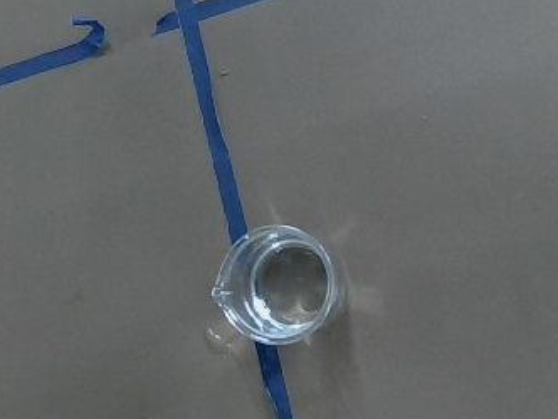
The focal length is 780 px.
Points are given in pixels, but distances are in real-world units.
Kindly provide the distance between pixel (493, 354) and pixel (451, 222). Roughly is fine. ~6 cm
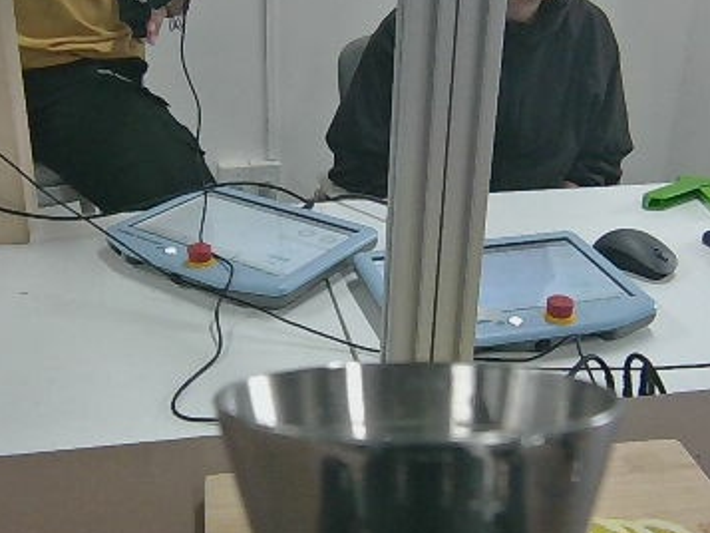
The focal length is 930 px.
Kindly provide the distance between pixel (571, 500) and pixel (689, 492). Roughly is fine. ~39 cm
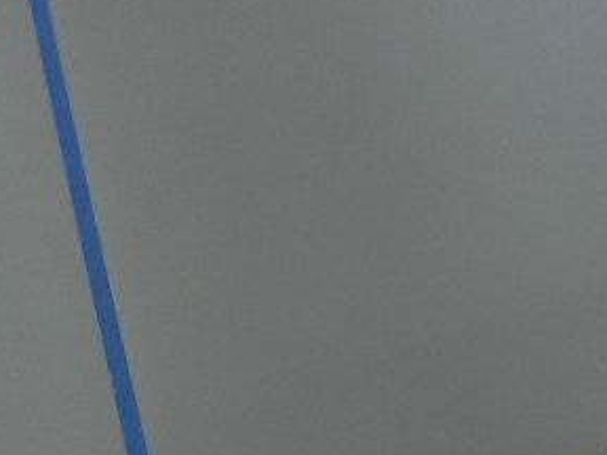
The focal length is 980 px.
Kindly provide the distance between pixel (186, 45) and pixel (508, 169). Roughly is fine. ~18 cm
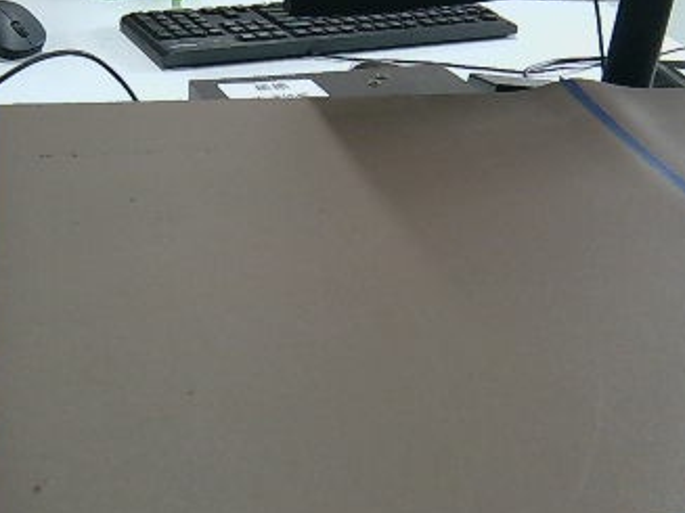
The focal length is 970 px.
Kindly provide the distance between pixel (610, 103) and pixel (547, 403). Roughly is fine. ~36 cm
